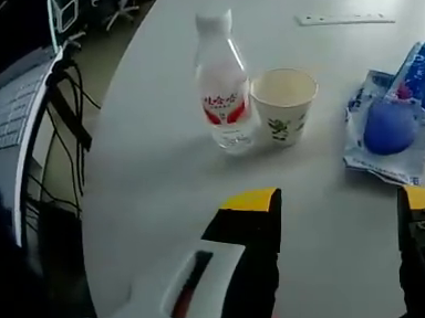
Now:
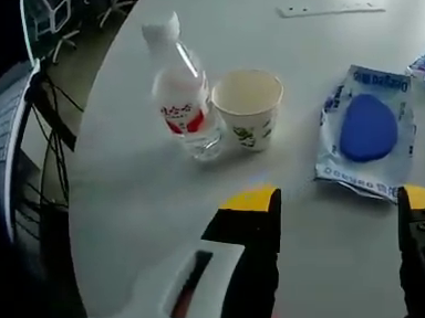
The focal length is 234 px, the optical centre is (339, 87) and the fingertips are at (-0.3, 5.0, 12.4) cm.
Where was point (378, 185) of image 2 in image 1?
[400, 174]
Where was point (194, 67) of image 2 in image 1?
[240, 61]
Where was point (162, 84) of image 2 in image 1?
[205, 75]
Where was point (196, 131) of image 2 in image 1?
[234, 122]
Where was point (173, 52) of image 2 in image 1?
[223, 44]
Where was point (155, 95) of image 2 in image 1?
[197, 85]
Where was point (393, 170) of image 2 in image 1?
[412, 162]
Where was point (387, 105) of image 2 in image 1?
[404, 105]
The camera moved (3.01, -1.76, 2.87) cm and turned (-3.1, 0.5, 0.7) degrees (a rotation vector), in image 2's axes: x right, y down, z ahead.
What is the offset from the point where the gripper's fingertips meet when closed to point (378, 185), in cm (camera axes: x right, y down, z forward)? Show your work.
In image 1: (400, 174)
Lens distortion: small
Without the rotation = (400, 174) rotated by (3.1, -0.5, -0.7) degrees = (398, 159)
Parallax in y = 159 − 185 = -26 px
Pixels from centre = 159 − 87 = 72 px
Depth = (focal length × move down − pixels from centre × move ahead) ÷ parallax = (234 × (-1.76) − 72 × 2.87) ÷ (-26) = (-411.84 − 206.64) ÷ (-26) = -618.48 ÷ (-26) = 23.8 cm
Right of the camera ≈ 4.2 cm
Down from the camera ≈ 10.7 cm
From the fingertips = (right, down, depth) − fingertips = (4.2, 10.7, 23.8) − (-0.3, 5.0, 12.4) = (4.5, 5.7, 11.4) cm
Between the fingers? no
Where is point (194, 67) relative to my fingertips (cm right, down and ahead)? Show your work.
In image 1: (240, 61)
Lens distortion: too large to triangulate
Depth by eye ≈ 17.2 cm
Right of the camera ≈ -12.5 cm
Down from the camera ≈ -1.7 cm
From the fingertips = (right, down, depth) − fingertips = (-12.5, -1.7, 17.2) − (-0.3, 5.0, 12.4) = (-12.2, -6.7, 4.8) cm
Between the fingers? no
